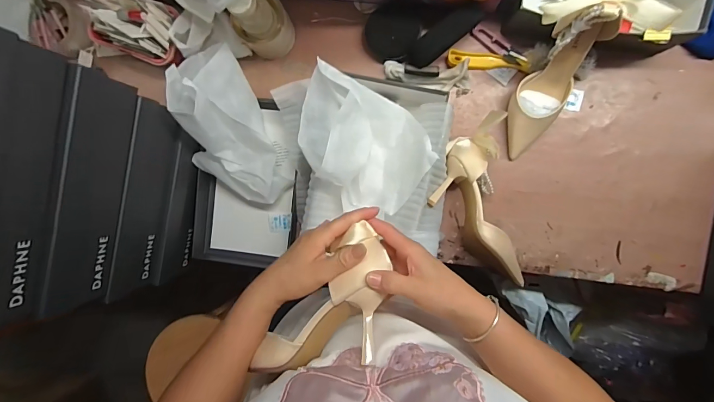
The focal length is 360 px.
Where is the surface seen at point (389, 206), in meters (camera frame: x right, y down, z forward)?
(0.053, 0.009, 0.585)

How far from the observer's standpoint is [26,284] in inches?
15.68

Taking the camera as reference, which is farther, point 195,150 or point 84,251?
point 195,150

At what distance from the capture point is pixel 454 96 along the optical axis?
632mm

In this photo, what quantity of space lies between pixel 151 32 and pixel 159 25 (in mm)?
22

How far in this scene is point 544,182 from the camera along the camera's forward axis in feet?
2.034

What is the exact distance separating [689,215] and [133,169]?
877 mm

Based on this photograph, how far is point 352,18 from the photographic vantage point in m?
0.643

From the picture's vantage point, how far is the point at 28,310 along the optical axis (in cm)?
40.4

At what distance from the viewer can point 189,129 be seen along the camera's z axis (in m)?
0.570

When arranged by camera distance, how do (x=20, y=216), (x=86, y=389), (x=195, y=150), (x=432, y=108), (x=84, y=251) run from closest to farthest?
1. (x=20, y=216)
2. (x=84, y=251)
3. (x=432, y=108)
4. (x=195, y=150)
5. (x=86, y=389)

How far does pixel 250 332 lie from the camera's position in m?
0.389

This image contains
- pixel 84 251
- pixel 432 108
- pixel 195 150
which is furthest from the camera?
pixel 195 150

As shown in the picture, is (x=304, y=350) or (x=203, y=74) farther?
(x=203, y=74)

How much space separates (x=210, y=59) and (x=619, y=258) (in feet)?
2.494

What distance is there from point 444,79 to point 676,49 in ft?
1.219

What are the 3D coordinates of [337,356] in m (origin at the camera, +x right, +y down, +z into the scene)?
(-0.021, 0.167, 0.387)

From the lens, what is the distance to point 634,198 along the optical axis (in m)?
0.604

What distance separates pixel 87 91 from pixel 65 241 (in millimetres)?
178

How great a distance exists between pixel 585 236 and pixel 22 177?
2.569ft

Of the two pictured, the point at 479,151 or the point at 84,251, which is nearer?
the point at 84,251

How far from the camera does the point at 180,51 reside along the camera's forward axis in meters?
0.632

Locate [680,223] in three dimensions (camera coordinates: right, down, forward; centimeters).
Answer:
(53.8, 3.7, 60.0)
